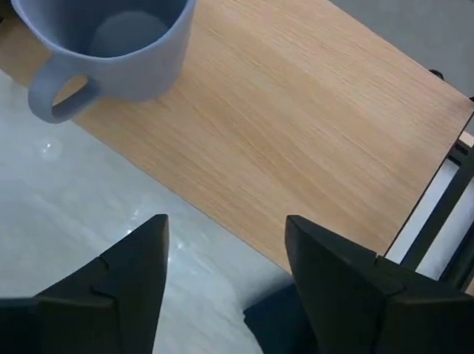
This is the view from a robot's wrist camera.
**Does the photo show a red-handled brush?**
Nope.

